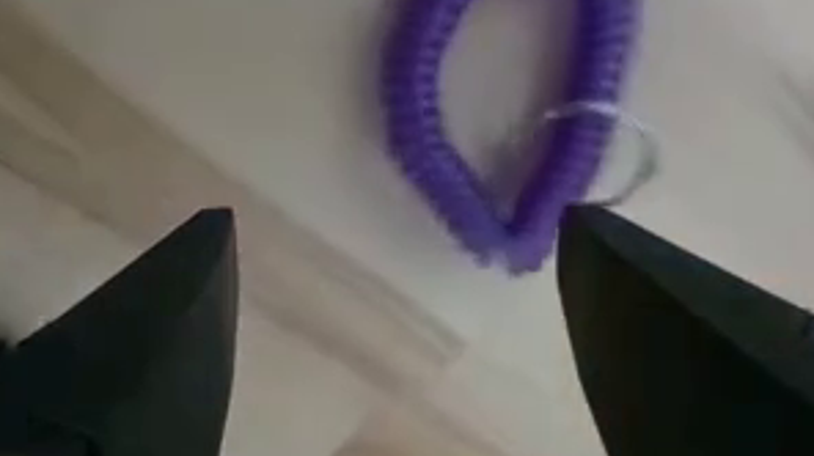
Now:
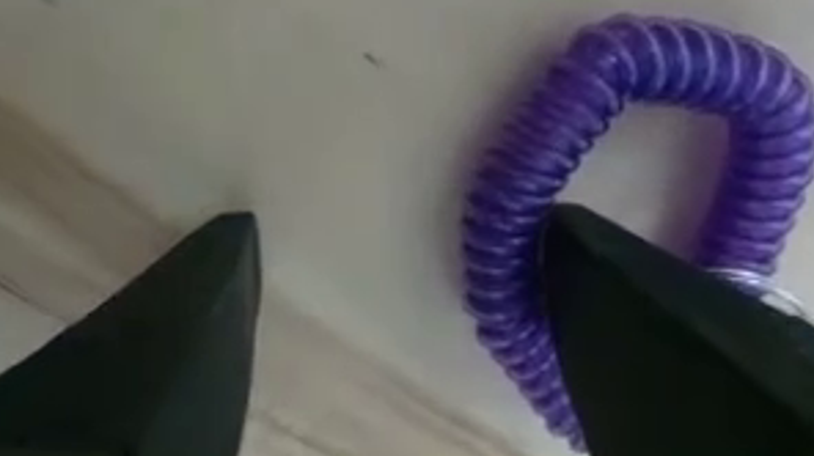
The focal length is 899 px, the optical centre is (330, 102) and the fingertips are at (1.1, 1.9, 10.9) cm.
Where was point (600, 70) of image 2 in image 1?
out of view
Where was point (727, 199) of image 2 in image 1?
[581, 52]
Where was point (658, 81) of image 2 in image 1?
out of view
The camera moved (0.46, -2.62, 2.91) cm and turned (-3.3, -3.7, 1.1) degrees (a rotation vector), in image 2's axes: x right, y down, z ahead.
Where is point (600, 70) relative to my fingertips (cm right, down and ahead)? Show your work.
Same point in image 1: out of view, so can't triangulate
Depth by eye ~ 9.4 cm
Right of the camera = (x - centre x) * depth / focal length = (600 - 330) * 9.4 / 899 = 2.8 cm
Down from the camera = (y - centre y) * depth / focal length = (70 - 102) * 9.4 / 899 = -0.3 cm
From the fingertips = (right, down, depth) - fingertips = (2.8, -0.3, 9.4) - (1.1, 1.9, 10.9) = (1.7, -2.2, -1.5) cm
Between the fingers? no
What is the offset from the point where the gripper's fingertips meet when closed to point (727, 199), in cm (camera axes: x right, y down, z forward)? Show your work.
Same point in image 1: (581, 52)
Lens distortion: small
Without the rotation = (581, 52) rotated by (3.3, 3.7, -1.1) degrees = (645, -7)
Parallax in y = -7 - 199 = -206 px
Pixels from centre = -7 - 102 = -109 px
Depth = (focal length * move down - pixels from centre * move ahead) / parallax = (899 * (-2.62) - (-109) * 2.91) / (-206) = (-2355.38 - (-317.19)) / (-206) = -2038.19 / (-206) = 9.9 cm
Right of the camera = (x - centre x) * depth / focal length = (727 - 330) * 9.9 / 899 = 4.4 cm
Down from the camera = (y - centre y) * depth / focal length = (199 - 102) * 9.9 / 899 = 1.1 cm
From the fingertips = (right, down, depth) - fingertips = (4.4, 1.1, 9.9) - (1.1, 1.9, 10.9) = (3.3, -0.8, -1.0) cm
Between the fingers? maybe
